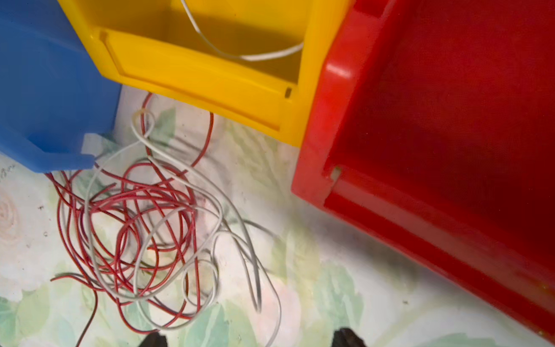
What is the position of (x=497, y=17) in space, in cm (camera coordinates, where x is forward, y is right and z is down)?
(13.2, 8.9, -6.0)

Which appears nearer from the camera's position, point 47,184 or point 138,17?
point 138,17

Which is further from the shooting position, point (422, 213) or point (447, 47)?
point (447, 47)

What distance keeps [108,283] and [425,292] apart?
19.6 cm

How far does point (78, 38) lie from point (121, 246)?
0.12 m

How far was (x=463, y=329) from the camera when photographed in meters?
0.14

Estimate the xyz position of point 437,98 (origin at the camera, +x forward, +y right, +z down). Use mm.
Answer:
(137, 69, -31)

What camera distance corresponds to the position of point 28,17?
0.10 meters

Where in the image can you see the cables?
[135,223]

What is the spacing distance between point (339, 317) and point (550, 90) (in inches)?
5.09

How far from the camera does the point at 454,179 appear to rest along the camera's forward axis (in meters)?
0.14

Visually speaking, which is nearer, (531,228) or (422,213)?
(422,213)

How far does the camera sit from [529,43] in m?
0.13

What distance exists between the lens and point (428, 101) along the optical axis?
5.44 inches

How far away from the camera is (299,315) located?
15.9 centimetres

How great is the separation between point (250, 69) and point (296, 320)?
12.5 centimetres

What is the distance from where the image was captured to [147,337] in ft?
0.26

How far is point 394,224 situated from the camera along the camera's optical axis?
0.11 m
